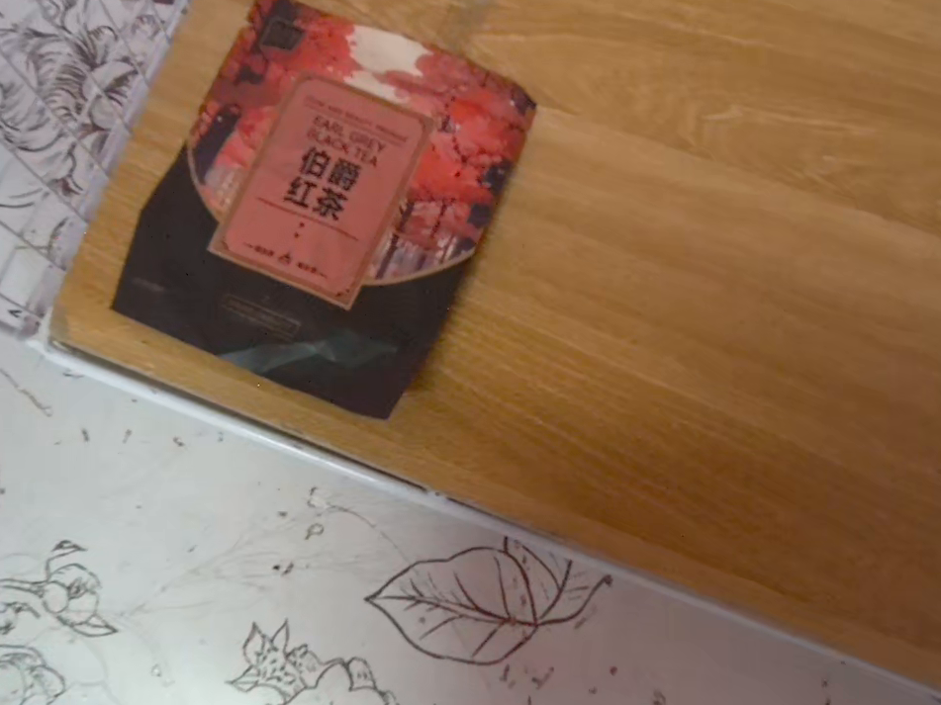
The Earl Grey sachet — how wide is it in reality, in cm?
Just about 7.7 cm.
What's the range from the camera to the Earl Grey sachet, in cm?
I'd estimate 16.1 cm.
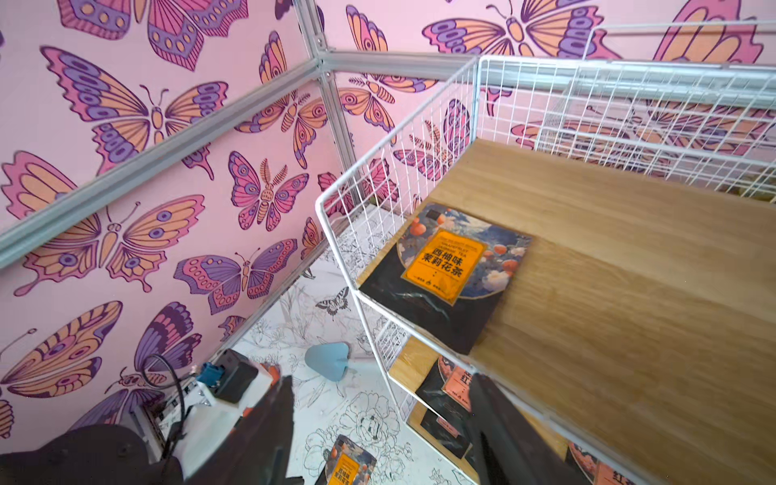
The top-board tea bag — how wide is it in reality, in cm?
Just about 7.7 cm.
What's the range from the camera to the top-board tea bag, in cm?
I'd estimate 17.4 cm.
